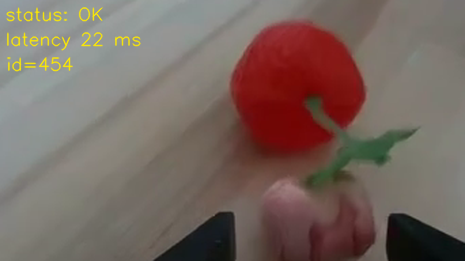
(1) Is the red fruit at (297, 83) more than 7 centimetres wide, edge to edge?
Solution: no
